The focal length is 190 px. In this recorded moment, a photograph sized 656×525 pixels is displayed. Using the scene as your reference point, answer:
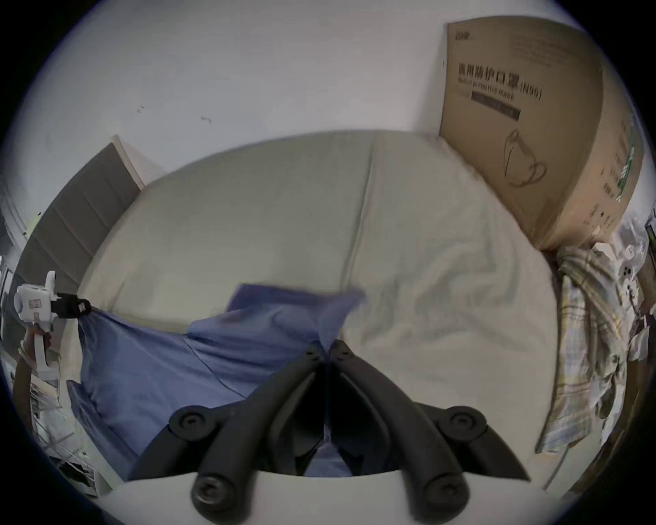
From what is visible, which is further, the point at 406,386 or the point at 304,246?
the point at 304,246

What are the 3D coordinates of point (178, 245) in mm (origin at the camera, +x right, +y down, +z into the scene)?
(-314, -36, 329)

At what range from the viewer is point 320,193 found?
363 mm

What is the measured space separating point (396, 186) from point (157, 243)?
561 millimetres

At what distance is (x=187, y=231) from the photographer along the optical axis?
35.3 cm

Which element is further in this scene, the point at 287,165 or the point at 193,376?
the point at 287,165

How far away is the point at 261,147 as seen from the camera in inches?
23.46

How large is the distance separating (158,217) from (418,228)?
670mm

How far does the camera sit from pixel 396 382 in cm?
16.9

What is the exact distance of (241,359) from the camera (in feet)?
0.609

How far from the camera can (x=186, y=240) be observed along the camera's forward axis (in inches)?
13.21

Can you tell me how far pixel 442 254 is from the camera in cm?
25.3

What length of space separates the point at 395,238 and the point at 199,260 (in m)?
0.330

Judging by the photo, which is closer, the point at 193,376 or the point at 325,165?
the point at 193,376

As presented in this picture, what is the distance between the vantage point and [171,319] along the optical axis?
0.758ft

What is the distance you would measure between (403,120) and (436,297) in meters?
0.694

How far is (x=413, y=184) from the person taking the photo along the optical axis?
35.9 centimetres

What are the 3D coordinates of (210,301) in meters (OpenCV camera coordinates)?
(-0.171, 0.056, 0.246)

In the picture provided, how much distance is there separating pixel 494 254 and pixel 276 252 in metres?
0.354

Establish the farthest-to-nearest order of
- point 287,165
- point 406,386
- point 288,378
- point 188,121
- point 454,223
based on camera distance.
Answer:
point 188,121
point 287,165
point 454,223
point 406,386
point 288,378

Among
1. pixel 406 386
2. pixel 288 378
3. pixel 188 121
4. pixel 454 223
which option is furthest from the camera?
pixel 188 121

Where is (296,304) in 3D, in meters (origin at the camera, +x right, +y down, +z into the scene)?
(-0.038, 0.049, 0.226)

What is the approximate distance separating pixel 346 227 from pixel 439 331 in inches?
7.85
